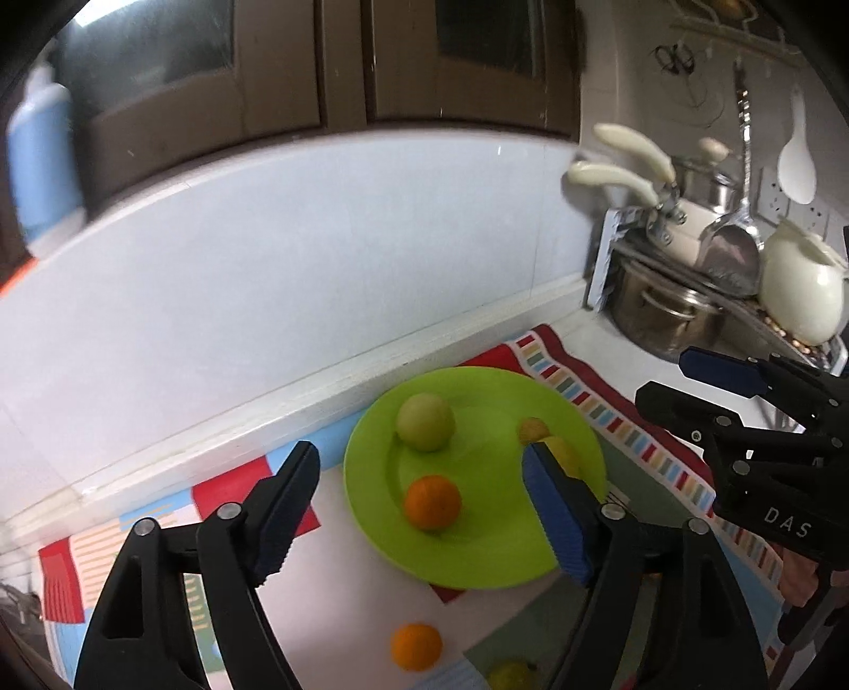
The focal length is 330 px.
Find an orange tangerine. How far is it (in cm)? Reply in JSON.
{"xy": [431, 502], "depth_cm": 20.7}
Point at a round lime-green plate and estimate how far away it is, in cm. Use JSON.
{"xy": [494, 558], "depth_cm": 19.4}
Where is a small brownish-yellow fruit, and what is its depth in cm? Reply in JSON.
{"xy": [534, 429], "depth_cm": 27.0}
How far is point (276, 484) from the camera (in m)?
0.084
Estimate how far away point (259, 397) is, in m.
0.260
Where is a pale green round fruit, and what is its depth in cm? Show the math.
Location: (425, 422)
Edge pixels: (425, 392), (425, 453)
Span in the image = 453 - 392 = 61 px
Physical span ≈ 5.1 cm
Distance = focal length * physical span / span in the image = 330 * 5.1 / 61 = 27.6 cm
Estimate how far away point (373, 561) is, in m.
0.207
